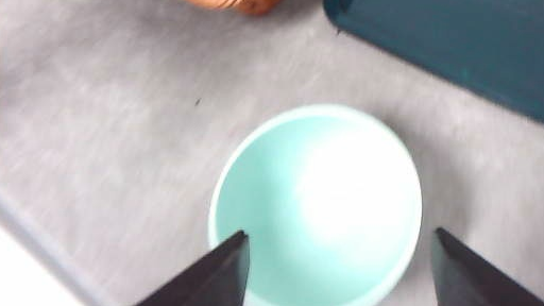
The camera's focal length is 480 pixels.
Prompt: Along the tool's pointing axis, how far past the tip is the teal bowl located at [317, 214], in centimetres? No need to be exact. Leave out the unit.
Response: 17

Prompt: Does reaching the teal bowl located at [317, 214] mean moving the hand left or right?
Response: left

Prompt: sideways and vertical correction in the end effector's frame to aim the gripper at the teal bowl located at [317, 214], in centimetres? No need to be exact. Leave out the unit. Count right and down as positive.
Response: (-1, 9)

